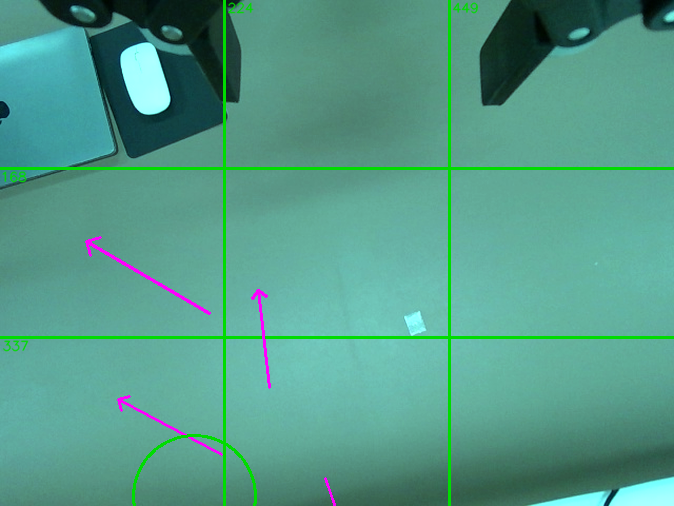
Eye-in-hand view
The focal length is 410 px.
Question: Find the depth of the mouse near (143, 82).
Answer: Close to 60 centimetres.

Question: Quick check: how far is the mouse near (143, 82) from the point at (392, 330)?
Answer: The distance is about 52 centimetres.

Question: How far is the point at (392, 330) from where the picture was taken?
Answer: About 59 centimetres.

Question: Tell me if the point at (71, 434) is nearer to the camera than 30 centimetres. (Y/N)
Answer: N

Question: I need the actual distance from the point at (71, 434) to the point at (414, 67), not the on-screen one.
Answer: I'd say 74 centimetres.

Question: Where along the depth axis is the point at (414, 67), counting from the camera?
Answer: Somewhere near 62 centimetres.

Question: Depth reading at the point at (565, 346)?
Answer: The point at (565, 346) sits about 58 centimetres away.

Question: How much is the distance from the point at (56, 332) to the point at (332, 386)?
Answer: Just about 41 centimetres.

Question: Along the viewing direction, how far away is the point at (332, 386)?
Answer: Maybe 58 centimetres.

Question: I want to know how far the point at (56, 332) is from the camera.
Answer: That's 59 centimetres.

